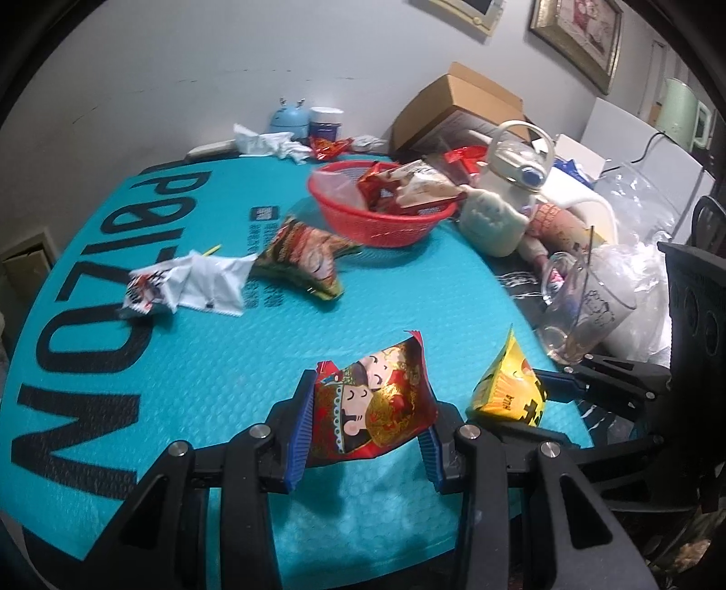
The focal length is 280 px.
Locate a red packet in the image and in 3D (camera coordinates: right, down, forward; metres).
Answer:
[372,409], at (0.004, 0.037, 0.096)

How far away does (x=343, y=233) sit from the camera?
0.303 meters

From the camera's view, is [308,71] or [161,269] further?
[308,71]

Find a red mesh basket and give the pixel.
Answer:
(377, 223)

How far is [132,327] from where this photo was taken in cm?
18.9

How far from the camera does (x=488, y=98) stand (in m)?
0.409

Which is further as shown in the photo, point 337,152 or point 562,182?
point 337,152

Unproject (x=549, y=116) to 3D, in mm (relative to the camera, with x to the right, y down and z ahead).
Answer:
(629, -640, 610)

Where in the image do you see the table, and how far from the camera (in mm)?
(182, 363), 182 mm

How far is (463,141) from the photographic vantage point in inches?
19.03

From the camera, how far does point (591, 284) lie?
25.1 cm

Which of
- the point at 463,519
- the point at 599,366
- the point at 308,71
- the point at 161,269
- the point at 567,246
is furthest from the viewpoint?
the point at 308,71

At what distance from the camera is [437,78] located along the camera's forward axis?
1.632 feet

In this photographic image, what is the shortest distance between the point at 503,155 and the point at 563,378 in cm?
28.3

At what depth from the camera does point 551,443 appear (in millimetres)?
64

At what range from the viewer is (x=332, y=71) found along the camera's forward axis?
0.446 m

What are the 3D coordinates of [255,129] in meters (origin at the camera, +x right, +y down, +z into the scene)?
(-0.237, -0.398, 0.499)

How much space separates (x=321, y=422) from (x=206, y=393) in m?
0.121

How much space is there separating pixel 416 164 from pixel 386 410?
283 mm

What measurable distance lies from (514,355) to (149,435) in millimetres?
242
